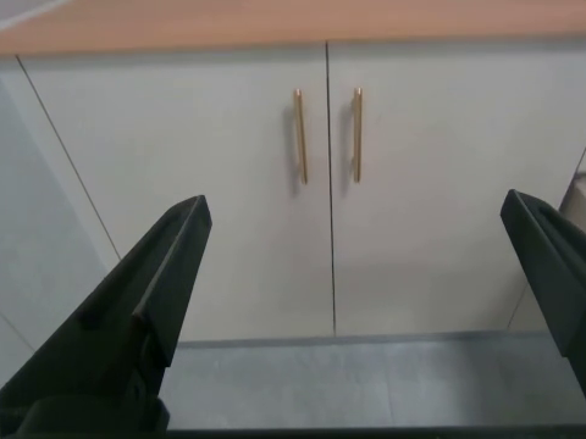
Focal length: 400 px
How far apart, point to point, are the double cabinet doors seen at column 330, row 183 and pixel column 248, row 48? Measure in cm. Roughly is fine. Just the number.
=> 24
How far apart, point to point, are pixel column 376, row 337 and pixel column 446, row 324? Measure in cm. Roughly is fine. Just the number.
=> 19
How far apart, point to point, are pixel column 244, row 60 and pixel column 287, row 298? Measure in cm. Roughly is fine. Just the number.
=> 50
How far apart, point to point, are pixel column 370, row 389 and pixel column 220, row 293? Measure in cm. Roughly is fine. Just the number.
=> 42
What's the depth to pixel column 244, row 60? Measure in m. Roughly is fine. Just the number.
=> 0.53
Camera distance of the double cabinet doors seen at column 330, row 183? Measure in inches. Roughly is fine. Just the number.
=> 26
